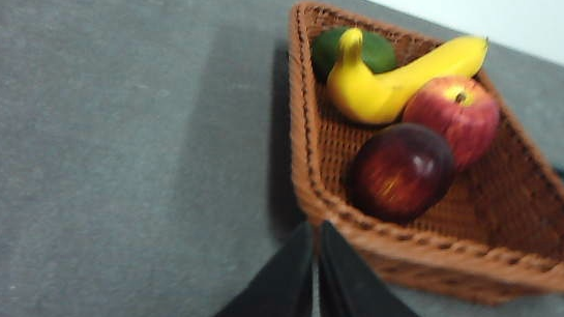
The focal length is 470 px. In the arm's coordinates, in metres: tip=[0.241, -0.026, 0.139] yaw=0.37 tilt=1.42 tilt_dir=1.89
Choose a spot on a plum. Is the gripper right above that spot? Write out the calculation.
Plum: pixel (398, 170)
Going straight down, the gripper lands: below the picture
Gap right in the picture ≈ 0.073 m
Gap up in the picture ≈ 0.144 m
Picture right, in the arm's axes = (cos(yaw), sin(yaw)) = (cos(0.37), sin(0.37)) = (0.932, 0.362)
Picture up, in the arm's axes = (-sin(yaw), cos(yaw)) = (-0.362, 0.932)
Move = gap right × picture right + gap up × picture up = 0.073 × (0.932, 0.362) + 0.144 × (-0.362, 0.932) = (0.016, 0.161) m
Goal = tip + move = (0.241, -0.026) + (0.016, 0.161) = (0.257, 0.135) m
Length of the move = √(0.016² + 0.161²) = 0.162 m
Lined up (within 0.02 m)? 0.162 ≥ 0.02, so no
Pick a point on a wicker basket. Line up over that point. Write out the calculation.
Wicker basket: pixel (494, 261)
Going straight down, the gripper lands: below the picture
Gap right in the picture ≈ 0.122 m
Gap up in the picture ≈ 0.091 m
Picture right, in the arm's axes = (cos(yaw), sin(yaw)) = (cos(0.37), sin(0.37)) = (0.932, 0.362)
Picture up, in the arm's axes = (-sin(yaw), cos(yaw)) = (-0.362, 0.932)
Move = gap right × picture right + gap up × picture up = 0.122 × (0.932, 0.362) + 0.091 × (-0.362, 0.932) = (0.081, 0.129) m
Goal = tip + move = (0.241, -0.026) + (0.081, 0.129) = (0.322, 0.103) m
Length of the move = √(0.081² + 0.129²) = 0.152 m
Lined up already (within 0.02 m)? 0.152 ≥ 0.02, so no
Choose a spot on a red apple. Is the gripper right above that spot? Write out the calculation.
Red apple: pixel (456, 117)
Going straight down, the gripper lands: below the picture
Gap right in the picture ≈ 0.121 m
Gap up in the picture ≈ 0.207 m
Picture right, in the arm's axes = (cos(yaw), sin(yaw)) = (cos(0.37), sin(0.37)) = (0.932, 0.362)
Picture up, in the arm's axes = (-sin(yaw), cos(yaw)) = (-0.362, 0.932)
Move = gap right × picture right + gap up × picture up = 0.121 × (0.932, 0.362) + 0.207 × (-0.362, 0.932) = (0.038, 0.237) m
Goal = tip + move = (0.241, -0.026) + (0.038, 0.237) = (0.279, 0.211) m
Length of the move = √(0.038² + 0.237²) = 0.240 m
Lined up (within 0.02 m)? 0.240 ≥ 0.02, so no
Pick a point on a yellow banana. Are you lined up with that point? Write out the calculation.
Yellow banana: pixel (390, 86)
Going straight down, the gripper lands: below the picture
Gap right in the picture ≈ 0.079 m
Gap up in the picture ≈ 0.250 m
Picture right, in the arm's axes = (cos(yaw), sin(yaw)) = (cos(0.37), sin(0.37)) = (0.932, 0.362)
Picture up, in the arm's axes = (-sin(yaw), cos(yaw)) = (-0.362, 0.932)
Move = gap right × picture right + gap up × picture up = 0.079 × (0.932, 0.362) + 0.250 × (-0.362, 0.932) = (-0.017, 0.262) m
Goal = tip + move = (0.241, -0.026) + (-0.017, 0.262) = (0.224, 0.236) m
Length of the move = √((-0.017)² + 0.262²) = 0.263 m
Lined up (within 0.02 m)? 0.263 ≥ 0.02, so no
